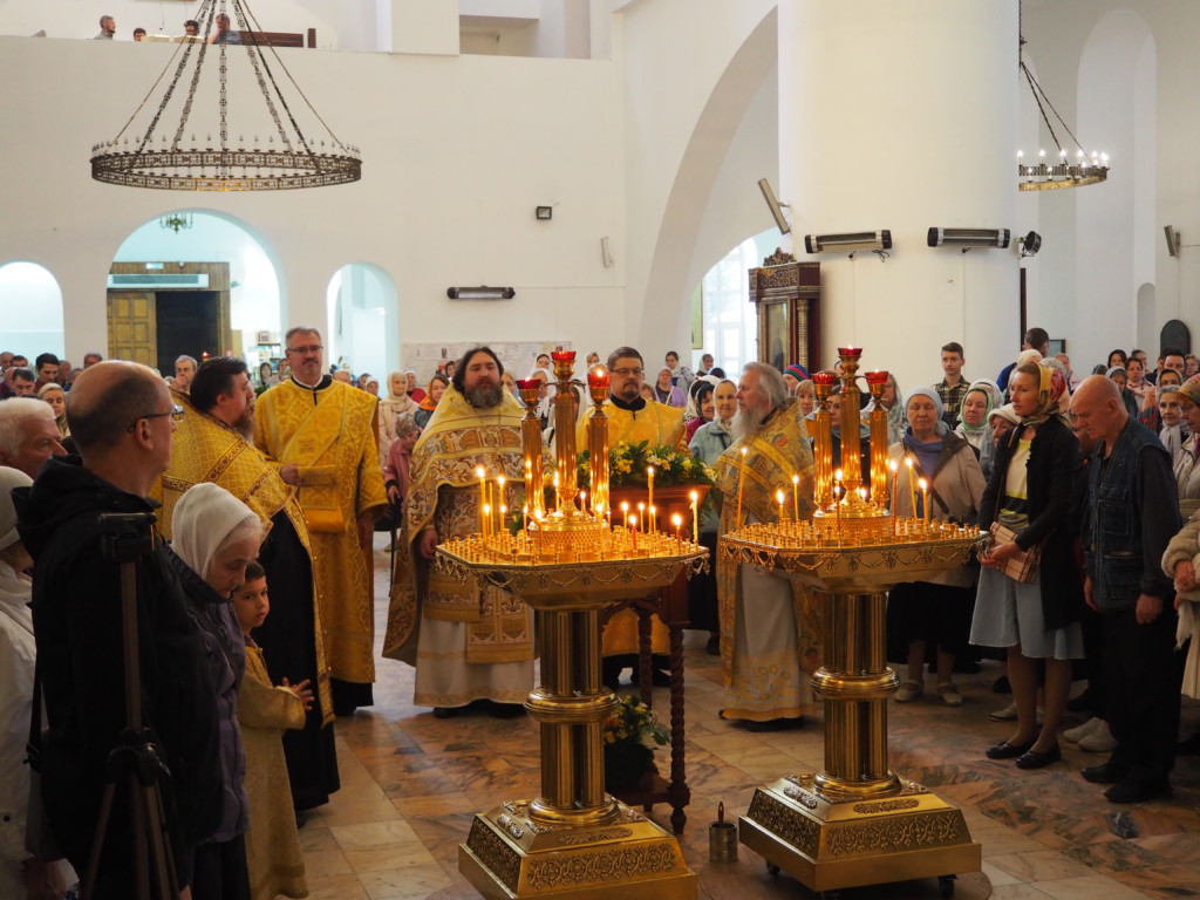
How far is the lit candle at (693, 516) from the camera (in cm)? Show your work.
Opposite edges: (693, 490), (694, 542)
Physical size ≈ 16.8 cm
Size in pixels = √((694 − 693)² + (542 − 490)²) = 52 px
Focal length ≈ 1400 px
Depth = focal length × physical size / size in pixels = 1400 × 16.8 / 52 = 452.3 cm
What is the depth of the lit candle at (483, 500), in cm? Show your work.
Opposite edges: (480, 466), (486, 534)
Physical size ≈ 20.6 cm
Size in pixels = √((486 − 480)² + (534 − 466)²) = 68 px
Depth = focal length × physical size / size in pixels = 1400 × 20.6 / 68 = 424.1 cm
